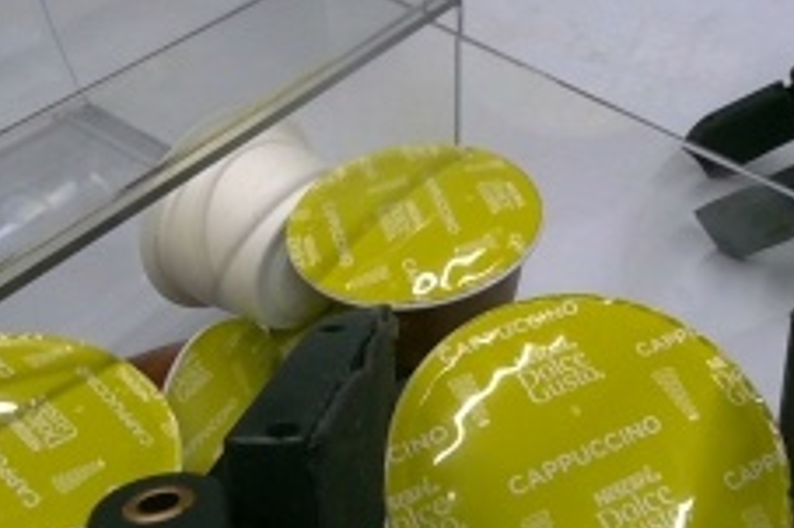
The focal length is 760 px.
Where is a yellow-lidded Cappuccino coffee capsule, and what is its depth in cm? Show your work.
Location: (589, 505)
Edge pixels: (390, 487), (788, 487)
Apparent size = 788 − 390 = 398 px
Actual size ≈ 4.3 cm
Distance from the camera = focal length × actual size / apparent size = 760 × 4.3 / 398 = 8.2 cm
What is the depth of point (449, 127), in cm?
18.8
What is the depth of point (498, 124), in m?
0.181
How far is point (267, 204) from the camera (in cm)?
16.5
